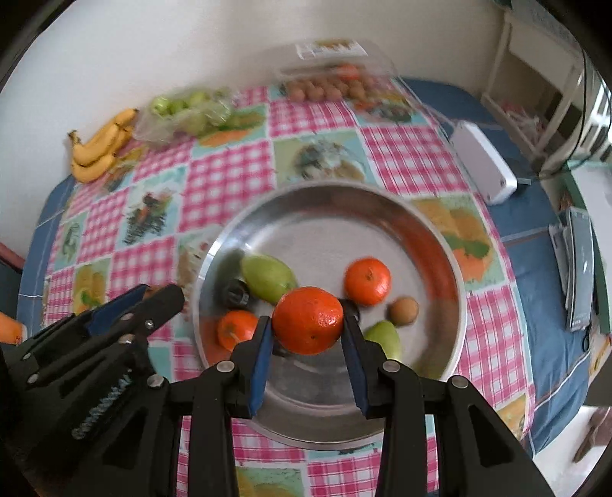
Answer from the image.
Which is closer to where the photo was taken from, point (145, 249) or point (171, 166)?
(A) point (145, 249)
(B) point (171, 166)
A
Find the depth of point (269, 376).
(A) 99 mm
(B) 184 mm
B
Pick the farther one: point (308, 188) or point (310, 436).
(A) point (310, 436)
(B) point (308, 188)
B
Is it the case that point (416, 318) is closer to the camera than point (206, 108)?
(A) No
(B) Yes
B
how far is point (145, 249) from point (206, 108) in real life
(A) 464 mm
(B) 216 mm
B
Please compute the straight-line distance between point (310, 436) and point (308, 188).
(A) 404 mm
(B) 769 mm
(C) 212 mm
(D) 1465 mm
C
